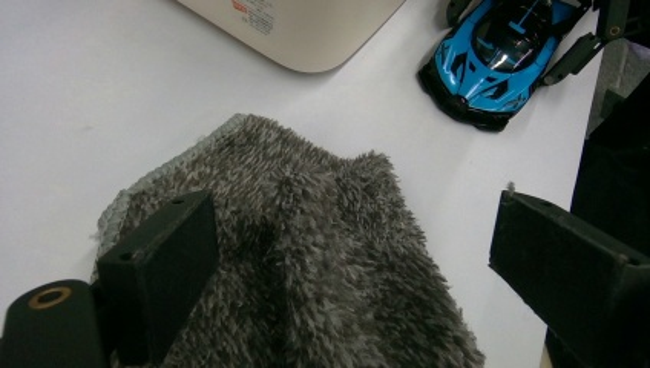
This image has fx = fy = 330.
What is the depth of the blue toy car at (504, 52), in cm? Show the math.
Physical size ≈ 6.5 cm
Edges: (461, 21), (540, 79)
Size in the image = √((540 - 461)² + (79 - 21)²) = 98 px
Distance = focal length · physical size / size in the image = 330 · 6.5 / 98 = 21.9 cm
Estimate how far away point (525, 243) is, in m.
0.083
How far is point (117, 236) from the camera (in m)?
0.094
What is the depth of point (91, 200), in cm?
15.8
